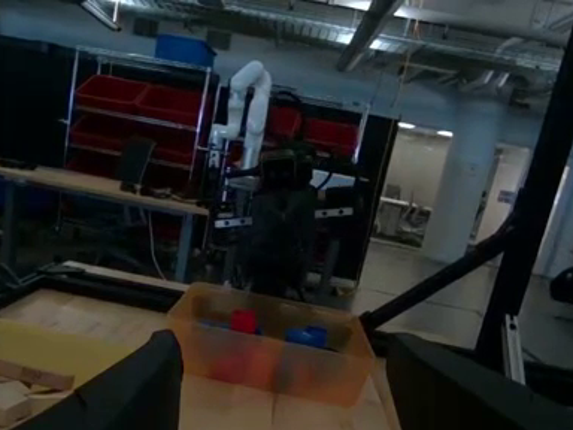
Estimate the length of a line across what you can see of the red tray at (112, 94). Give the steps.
Actual size ≈ 48.9 cm
Edges: (79, 87), (138, 99)
Apparent size = √((138 − 79)² + (99 − 87)²) = 60 px
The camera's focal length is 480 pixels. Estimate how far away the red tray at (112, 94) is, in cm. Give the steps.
Depth = focal length × actual size ÷ apparent size = 480 × 48.9 ÷ 60 = 391.2 cm
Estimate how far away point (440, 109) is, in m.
4.854
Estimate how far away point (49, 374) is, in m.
0.463
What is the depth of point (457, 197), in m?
4.893
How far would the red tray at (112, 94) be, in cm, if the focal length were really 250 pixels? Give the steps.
Depth = focal length × actual size ÷ apparent size = 250 × 48.9 ÷ 60 = 203.8 cm
